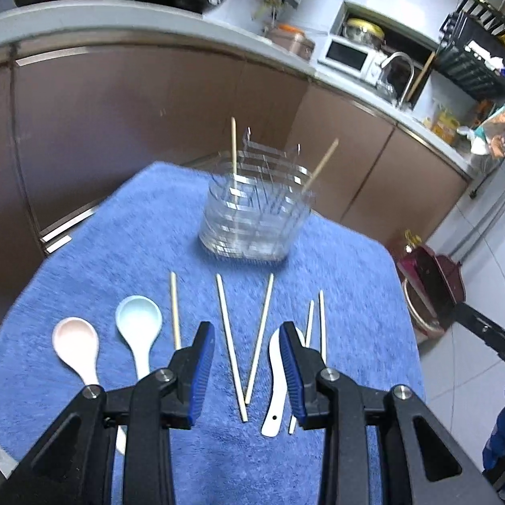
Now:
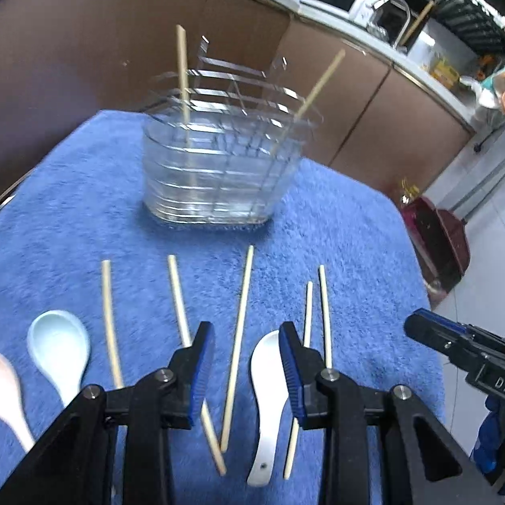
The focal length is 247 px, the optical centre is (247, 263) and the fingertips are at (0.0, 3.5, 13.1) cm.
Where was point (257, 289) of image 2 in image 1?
[275, 302]
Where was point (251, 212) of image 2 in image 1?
[273, 251]
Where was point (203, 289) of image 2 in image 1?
[239, 298]
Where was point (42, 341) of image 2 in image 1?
[126, 316]
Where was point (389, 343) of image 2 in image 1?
[372, 350]
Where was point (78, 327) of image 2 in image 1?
[157, 309]
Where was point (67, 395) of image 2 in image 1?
[140, 355]
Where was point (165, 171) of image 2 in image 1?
[220, 219]
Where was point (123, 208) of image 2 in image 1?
[182, 240]
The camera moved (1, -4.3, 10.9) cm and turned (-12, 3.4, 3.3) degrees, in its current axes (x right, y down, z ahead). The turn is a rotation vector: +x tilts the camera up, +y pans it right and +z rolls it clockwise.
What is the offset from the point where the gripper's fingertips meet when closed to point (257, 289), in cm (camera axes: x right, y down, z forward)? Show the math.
Match in image 1: (275, 302)
Lens distortion: small
Without the rotation = (275, 302) rotated by (12, -3.4, -3.3) degrees = (261, 249)
Disparity in y = 249 - 289 = -40 px
Pixels from centre = 249 - 263 = -14 px
Depth = (focal length × move down - pixels from centre × move ahead) / disparity = (247 × (-4.3) - (-14) × 10.9) / (-40) = (-1062.1 - (-152.6)) / (-40) = -909.5 / (-40) = 22.7 cm
Right of the camera = (x - centre x) × depth / focal length = (257 - 247) × 22.7 / 247 = 0.9 cm
Down from the camera = (y - centre y) × depth / focal length = (289 - 263) × 22.7 / 247 = 2.4 cm
Offset = (right, down, depth) - fingertips = (0.9, 2.4, 22.7) - (0.0, 3.5, 13.1) = (0.9, -1.1, 9.6) cm
Between the fingers? no
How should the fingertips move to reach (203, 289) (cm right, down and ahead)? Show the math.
Match in image 1: (239, 298)
Lens distortion: small
Without the rotation = (239, 298) rotated by (12, -3.4, -3.3) degrees = (225, 247)
Disparity in y = 247 - 289 = -42 px
Pixels from centre = 247 - 263 = -16 px
Depth = (focal length × move down - pixels from centre × move ahead) / disparity = (247 × (-4.3) - (-16) × 10.9) / (-42) = (-1062.1 - (-174.4)) / (-42) = -887.7 / (-42) = 21.1 cm
Right of the camera = (x - centre x) × depth / focal length = (203 - 247) × 21.1 / 247 = -3.8 cm
Down from the camera = (y - centre y) × depth / focal length = (289 - 263) × 21.1 / 247 = 2.2 cm
Offset = (right, down, depth) - fingertips = (-3.8, 2.2, 21.1) - (0.0, 3.5, 13.1) = (-3.8, -1.3, 8.0) cm
Between the fingers? no
